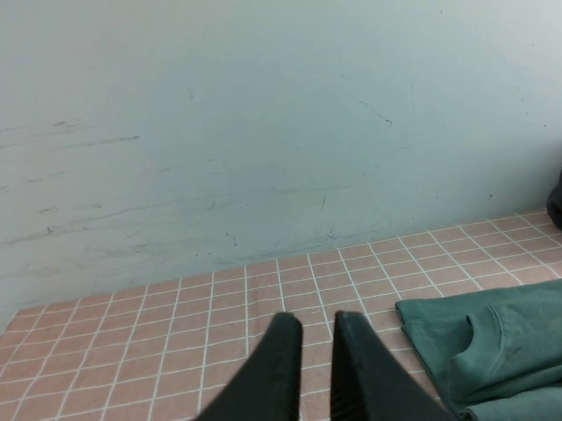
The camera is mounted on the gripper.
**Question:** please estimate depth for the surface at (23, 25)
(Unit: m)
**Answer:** 0.627 meters

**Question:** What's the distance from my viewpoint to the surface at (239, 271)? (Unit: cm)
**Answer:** 79.6 centimeters

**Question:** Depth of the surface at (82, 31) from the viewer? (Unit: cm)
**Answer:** 63.6 centimeters

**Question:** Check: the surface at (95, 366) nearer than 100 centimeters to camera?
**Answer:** Yep

